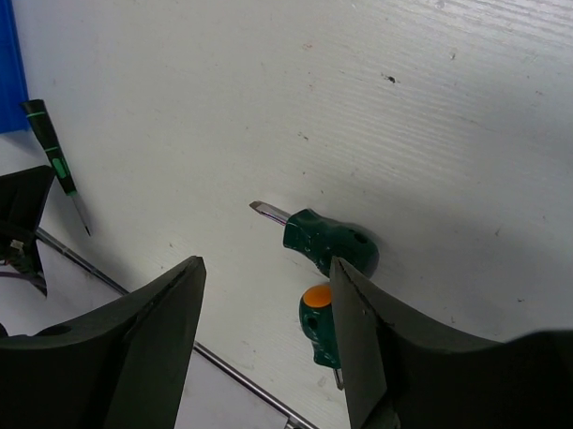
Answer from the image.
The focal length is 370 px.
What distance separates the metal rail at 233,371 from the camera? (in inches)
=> 14.2in
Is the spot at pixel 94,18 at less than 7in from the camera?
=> no
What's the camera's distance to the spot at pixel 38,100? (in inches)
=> 14.3in
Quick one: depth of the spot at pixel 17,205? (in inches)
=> 13.3in
